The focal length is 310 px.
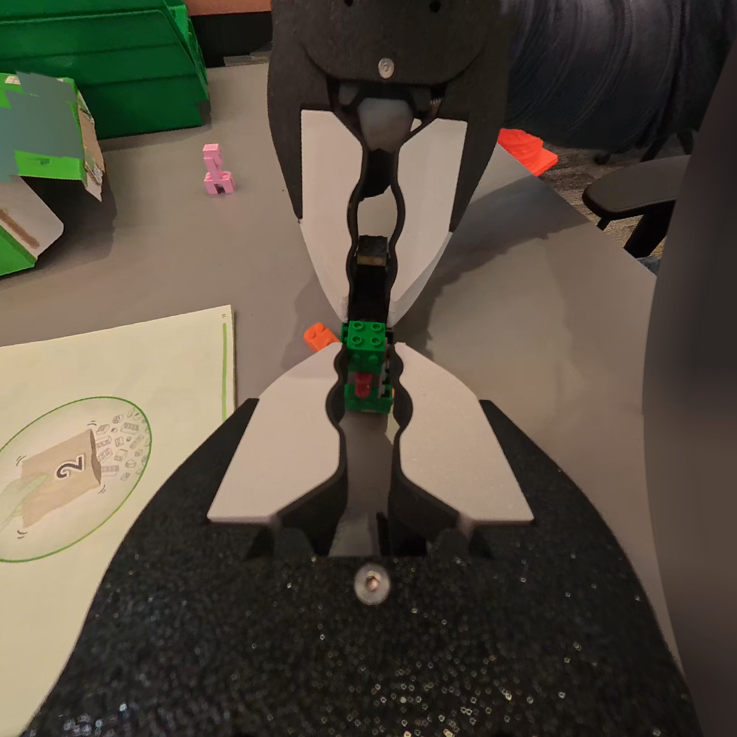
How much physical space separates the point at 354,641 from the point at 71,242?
37.8cm

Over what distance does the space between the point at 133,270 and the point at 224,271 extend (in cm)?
7.5

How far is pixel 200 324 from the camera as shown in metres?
0.22

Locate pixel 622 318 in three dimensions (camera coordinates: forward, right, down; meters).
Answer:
(0.222, 0.183, -0.036)

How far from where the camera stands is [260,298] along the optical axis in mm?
235

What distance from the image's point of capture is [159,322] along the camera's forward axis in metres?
0.22

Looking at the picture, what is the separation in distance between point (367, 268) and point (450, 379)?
0.303 feet

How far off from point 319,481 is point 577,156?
7.953ft

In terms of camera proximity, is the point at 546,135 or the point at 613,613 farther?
the point at 546,135

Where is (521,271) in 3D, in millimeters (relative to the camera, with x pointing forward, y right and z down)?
(250, 123, -79)

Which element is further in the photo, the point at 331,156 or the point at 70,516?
the point at 70,516

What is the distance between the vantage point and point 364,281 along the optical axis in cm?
16.7

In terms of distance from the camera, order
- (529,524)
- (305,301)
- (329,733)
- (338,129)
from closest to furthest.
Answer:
1. (329,733)
2. (529,524)
3. (338,129)
4. (305,301)

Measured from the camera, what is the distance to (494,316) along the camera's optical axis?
22.4 centimetres

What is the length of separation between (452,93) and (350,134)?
0.138 feet

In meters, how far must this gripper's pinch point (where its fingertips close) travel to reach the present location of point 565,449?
0.12

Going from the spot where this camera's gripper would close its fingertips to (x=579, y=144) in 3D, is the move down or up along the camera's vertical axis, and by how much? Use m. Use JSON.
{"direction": "up", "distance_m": 0.175}

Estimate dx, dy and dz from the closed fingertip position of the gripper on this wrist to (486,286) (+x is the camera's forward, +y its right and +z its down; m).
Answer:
(0.096, 0.091, -0.055)

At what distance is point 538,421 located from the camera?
17.9 cm

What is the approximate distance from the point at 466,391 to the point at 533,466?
31mm

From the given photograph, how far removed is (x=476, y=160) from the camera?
129mm

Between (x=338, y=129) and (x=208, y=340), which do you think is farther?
(x=208, y=340)

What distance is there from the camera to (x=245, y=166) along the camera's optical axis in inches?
13.68

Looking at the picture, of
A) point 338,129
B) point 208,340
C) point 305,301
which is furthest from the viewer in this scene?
point 305,301

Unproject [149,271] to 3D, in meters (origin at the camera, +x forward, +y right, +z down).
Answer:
(0.252, -0.179, -0.079)

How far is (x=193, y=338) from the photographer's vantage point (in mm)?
211

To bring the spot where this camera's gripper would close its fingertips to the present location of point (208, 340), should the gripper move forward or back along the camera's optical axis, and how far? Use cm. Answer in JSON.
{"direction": "forward", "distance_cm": 6.6}
